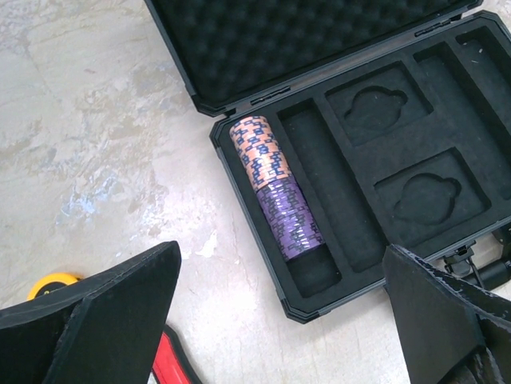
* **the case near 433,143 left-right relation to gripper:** Right.
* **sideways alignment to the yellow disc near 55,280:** 9.3 inches to the left.
